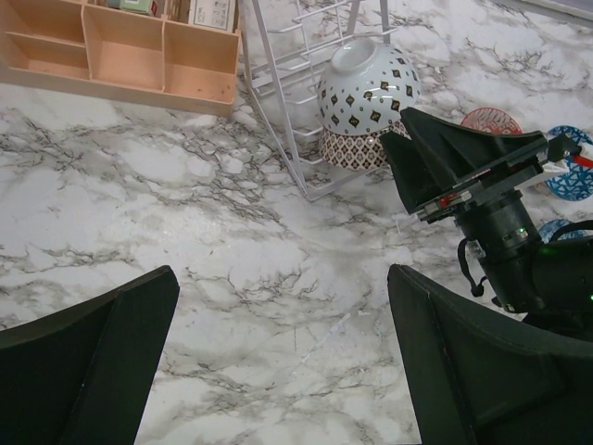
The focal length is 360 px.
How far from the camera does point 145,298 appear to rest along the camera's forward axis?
0.394 ft

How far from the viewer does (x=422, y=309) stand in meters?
0.11

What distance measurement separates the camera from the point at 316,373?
480mm

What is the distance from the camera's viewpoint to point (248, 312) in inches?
18.42

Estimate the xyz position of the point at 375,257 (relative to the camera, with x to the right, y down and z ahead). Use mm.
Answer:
(107, 42, 514)

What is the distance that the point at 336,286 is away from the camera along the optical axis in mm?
498

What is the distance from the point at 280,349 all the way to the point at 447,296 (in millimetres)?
399

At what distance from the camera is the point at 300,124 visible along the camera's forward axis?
508mm

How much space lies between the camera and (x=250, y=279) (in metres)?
0.47

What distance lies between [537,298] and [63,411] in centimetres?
33.4

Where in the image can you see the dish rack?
[278,104]

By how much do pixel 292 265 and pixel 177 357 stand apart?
0.18m

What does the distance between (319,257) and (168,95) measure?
278 millimetres

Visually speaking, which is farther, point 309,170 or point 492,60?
point 492,60

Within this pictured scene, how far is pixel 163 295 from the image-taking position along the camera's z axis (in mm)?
135

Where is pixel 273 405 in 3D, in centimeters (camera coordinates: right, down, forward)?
(-3.4, 22.8, 46.4)

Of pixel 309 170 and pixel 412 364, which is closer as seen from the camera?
pixel 412 364

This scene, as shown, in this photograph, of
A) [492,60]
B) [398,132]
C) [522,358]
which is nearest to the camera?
[522,358]
